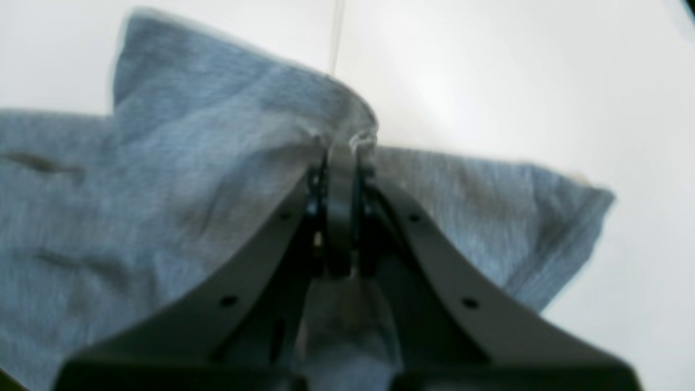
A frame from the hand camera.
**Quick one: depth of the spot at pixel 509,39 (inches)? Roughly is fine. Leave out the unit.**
6

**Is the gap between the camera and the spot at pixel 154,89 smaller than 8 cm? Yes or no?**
no

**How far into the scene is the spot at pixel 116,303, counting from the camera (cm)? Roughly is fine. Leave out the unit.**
16

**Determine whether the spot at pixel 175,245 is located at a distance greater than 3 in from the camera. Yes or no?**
yes

